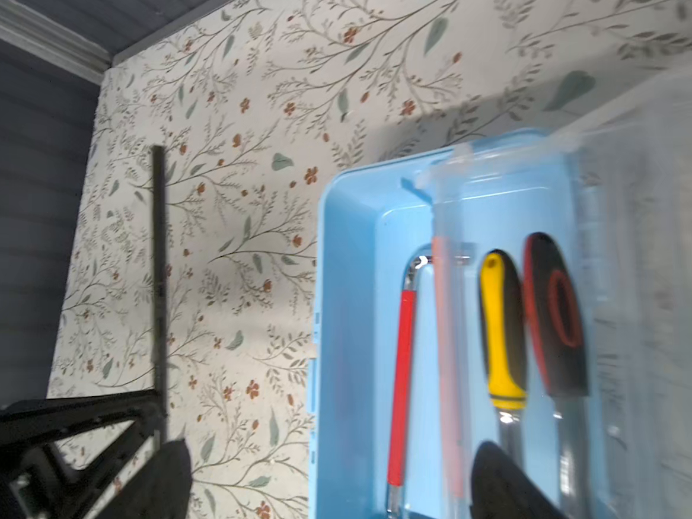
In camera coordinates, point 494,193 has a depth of 280 millimetres.
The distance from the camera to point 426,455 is 287 millimetres.
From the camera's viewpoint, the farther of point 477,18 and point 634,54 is point 477,18.
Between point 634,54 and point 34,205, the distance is 810 millimetres.
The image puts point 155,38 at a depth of 626 millimetres.
